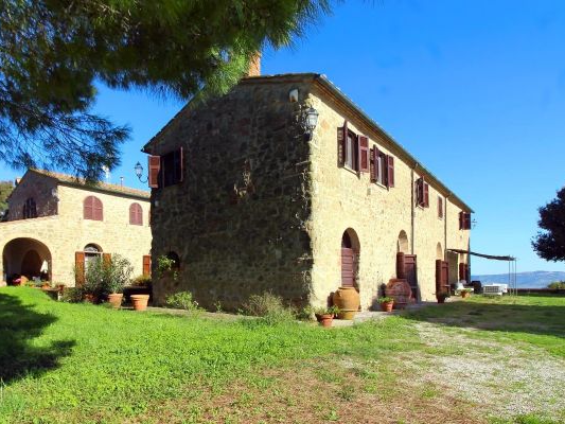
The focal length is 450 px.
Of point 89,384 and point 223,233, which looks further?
point 223,233

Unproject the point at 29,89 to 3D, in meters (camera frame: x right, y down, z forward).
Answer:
(-2.51, -1.21, 4.28)

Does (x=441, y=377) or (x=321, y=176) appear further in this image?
(x=321, y=176)

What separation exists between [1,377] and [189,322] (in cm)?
420

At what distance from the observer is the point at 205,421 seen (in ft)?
12.0

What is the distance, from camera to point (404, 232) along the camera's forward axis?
1576cm

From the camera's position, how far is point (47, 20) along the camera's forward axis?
12.1 feet

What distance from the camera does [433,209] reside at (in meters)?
19.9

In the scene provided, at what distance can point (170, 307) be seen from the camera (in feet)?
40.4

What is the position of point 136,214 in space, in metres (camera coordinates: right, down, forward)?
(-8.34, 0.15, 25.12)

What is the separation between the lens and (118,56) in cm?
377

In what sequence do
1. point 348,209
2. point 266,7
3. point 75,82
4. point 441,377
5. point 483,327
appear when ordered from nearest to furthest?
point 266,7 → point 75,82 → point 441,377 → point 483,327 → point 348,209

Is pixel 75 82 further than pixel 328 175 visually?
No

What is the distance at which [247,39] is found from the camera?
3.58m

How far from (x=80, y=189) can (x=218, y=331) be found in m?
17.6

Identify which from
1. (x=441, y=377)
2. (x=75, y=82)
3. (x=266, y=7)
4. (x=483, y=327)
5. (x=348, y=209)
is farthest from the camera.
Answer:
(x=348, y=209)

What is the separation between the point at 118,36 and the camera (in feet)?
12.2

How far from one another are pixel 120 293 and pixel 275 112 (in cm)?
718

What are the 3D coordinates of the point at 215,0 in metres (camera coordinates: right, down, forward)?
(-0.49, -1.54, 3.25)

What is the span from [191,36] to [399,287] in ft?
36.4

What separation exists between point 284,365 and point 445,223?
18.5 metres

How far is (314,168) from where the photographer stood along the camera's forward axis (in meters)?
10.1

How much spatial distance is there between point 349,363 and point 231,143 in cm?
731
